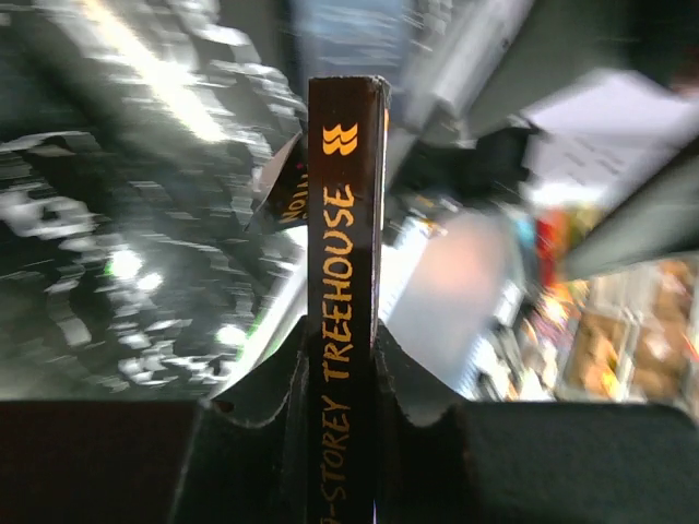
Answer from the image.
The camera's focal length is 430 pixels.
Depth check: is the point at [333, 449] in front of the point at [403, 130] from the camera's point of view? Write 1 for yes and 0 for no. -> 1
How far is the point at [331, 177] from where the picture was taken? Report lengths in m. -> Estimated at 0.096 m.
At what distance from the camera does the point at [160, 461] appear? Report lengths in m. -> Approximately 0.031 m.
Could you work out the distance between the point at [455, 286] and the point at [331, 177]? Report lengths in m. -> ~0.610 m
